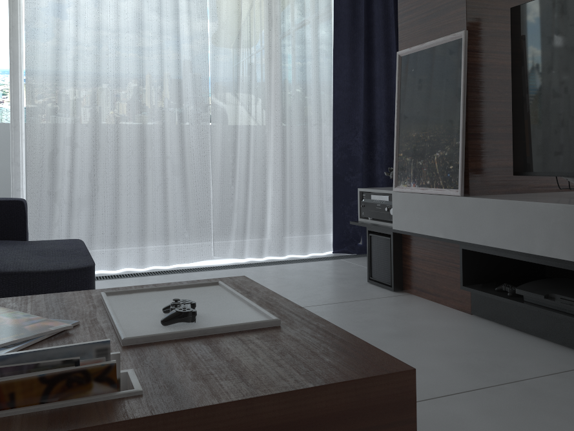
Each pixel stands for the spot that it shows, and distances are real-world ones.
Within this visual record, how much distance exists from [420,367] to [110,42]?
2.66m

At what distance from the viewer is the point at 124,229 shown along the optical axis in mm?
3548

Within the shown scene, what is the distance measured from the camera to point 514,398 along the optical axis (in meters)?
1.64

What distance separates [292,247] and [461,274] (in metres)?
1.73

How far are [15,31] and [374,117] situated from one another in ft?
8.06

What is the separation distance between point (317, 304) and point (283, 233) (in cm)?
129

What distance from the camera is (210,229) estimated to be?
3753 millimetres

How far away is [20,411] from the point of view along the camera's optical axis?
29.5 inches

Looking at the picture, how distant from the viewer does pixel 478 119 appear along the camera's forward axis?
2.44 metres

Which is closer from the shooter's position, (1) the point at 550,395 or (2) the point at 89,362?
(2) the point at 89,362

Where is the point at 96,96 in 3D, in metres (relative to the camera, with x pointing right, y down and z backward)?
(-1.15, -0.71, -3.36)

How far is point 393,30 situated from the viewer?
4112 millimetres

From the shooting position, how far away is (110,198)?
3488 millimetres

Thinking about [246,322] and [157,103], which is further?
[157,103]

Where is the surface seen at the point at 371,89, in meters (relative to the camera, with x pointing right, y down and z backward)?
(0.62, -0.92, -4.14)

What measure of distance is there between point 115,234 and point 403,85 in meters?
1.92

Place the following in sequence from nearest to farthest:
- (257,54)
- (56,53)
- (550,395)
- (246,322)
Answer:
(246,322) → (550,395) → (56,53) → (257,54)

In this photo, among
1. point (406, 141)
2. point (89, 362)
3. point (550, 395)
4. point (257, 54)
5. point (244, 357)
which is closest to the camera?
point (89, 362)

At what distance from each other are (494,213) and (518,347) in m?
0.50

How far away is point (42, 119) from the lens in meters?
3.32

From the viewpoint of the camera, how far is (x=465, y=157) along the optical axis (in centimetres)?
245

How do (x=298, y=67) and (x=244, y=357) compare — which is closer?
(x=244, y=357)

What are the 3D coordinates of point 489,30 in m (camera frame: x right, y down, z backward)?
(0.87, -0.80, -2.43)
